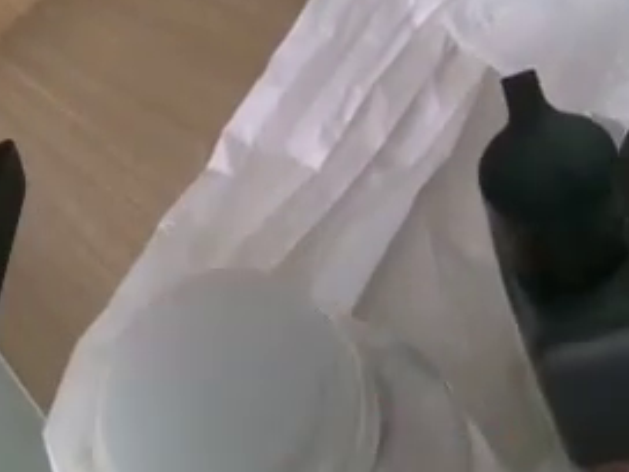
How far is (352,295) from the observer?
31.6 cm

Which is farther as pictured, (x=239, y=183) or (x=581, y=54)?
(x=239, y=183)

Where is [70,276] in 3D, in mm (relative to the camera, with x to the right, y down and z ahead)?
(-130, 21, 395)

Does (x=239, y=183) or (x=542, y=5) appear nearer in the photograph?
(x=542, y=5)

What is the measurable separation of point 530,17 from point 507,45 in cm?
1.8

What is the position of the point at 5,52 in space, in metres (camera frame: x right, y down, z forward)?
(-0.240, -0.144, 0.566)

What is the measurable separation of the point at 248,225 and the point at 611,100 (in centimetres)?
15.6

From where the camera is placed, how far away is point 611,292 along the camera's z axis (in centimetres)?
19.9

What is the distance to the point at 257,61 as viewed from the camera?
17.45 inches

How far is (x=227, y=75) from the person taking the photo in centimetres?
44.6

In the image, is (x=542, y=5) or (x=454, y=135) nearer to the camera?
(x=542, y=5)

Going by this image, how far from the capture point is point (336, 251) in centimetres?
32.8

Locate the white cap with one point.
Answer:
(223, 413)

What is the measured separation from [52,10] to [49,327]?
30.7cm

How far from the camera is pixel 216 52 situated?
1.518 ft

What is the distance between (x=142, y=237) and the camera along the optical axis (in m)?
0.393

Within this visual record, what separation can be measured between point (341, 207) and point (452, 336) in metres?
0.078

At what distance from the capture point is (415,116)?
0.335 metres

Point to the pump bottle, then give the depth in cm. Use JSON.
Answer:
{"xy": [572, 271], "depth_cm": 19.5}
